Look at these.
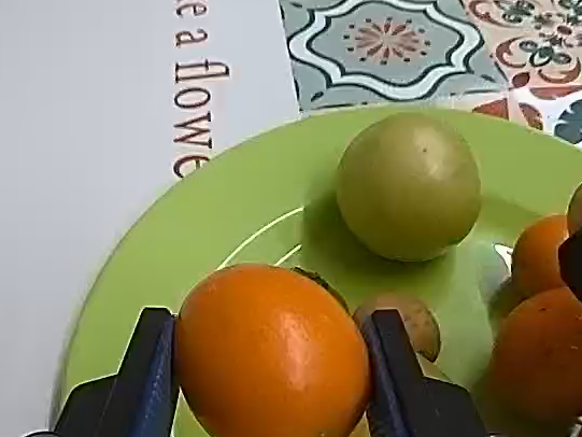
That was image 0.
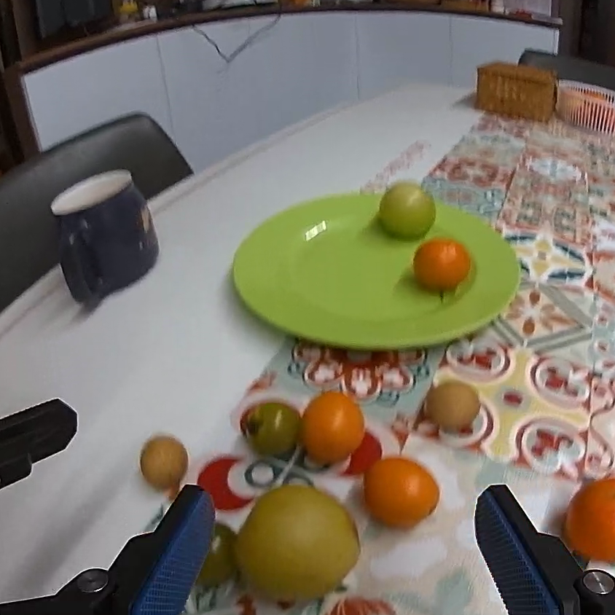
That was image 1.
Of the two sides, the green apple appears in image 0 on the right.
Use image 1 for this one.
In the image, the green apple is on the right.
